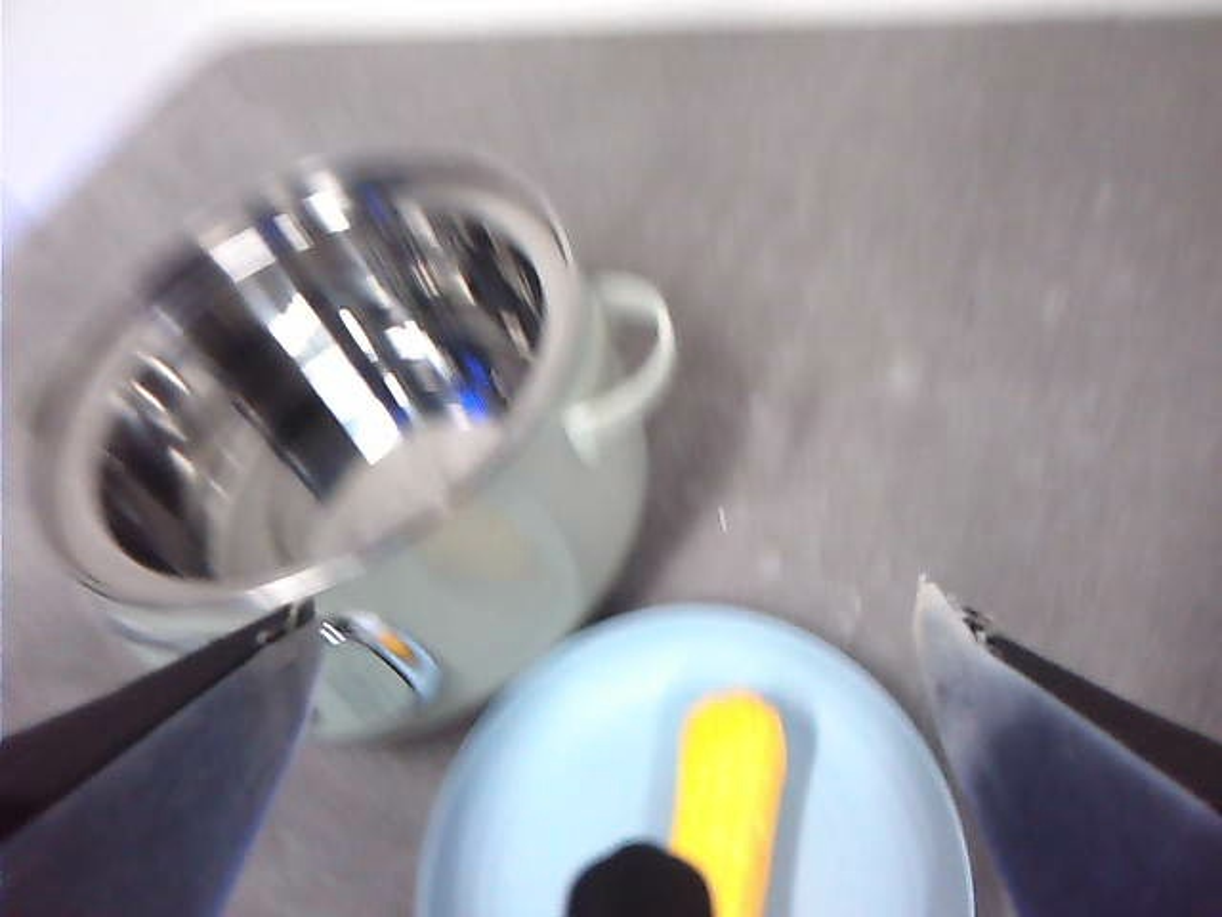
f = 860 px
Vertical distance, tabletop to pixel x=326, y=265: 12 centimetres
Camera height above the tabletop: 36 centimetres
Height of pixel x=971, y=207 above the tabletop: 0 centimetres
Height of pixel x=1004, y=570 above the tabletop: 0 centimetres
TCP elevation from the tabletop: 24 centimetres
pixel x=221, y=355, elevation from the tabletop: 10 centimetres
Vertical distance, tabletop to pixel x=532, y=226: 14 centimetres
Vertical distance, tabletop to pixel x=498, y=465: 13 centimetres
